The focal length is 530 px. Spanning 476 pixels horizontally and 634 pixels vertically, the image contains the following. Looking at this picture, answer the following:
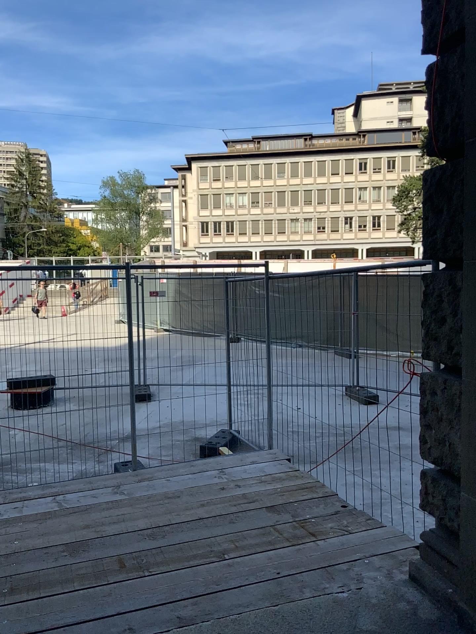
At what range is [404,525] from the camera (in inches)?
166

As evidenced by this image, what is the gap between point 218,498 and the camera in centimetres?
384

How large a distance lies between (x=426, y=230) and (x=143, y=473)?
3027 millimetres

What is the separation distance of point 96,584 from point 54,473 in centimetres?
169

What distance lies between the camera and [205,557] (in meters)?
3.03

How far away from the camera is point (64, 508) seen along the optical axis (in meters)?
3.71

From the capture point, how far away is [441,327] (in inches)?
103

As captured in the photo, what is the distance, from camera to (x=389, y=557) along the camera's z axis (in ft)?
9.85

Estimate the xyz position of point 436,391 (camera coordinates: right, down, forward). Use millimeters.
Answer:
(981, 400, 2594)

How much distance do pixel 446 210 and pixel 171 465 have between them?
323 centimetres

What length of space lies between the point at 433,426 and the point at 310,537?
1.18m

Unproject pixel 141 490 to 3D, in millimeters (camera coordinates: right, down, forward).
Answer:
(-727, 1371, 4004)

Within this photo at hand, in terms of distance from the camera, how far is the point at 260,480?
4160mm

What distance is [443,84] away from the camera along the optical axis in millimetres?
2510

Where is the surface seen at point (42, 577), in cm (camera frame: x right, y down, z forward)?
(-105, 145, 285)

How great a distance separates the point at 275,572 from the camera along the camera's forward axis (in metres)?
2.87

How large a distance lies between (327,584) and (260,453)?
2233 millimetres
